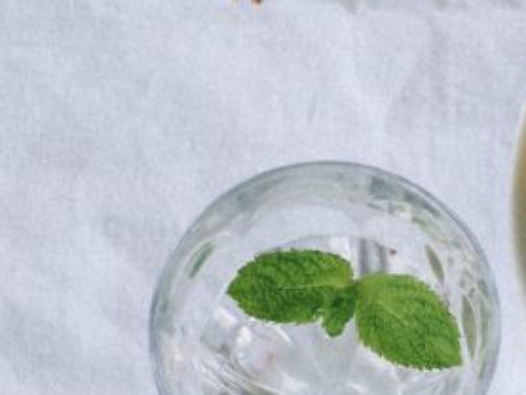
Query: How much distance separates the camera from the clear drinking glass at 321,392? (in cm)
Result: around 64.4 cm
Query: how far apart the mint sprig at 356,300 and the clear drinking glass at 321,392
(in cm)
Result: around 5.4 cm
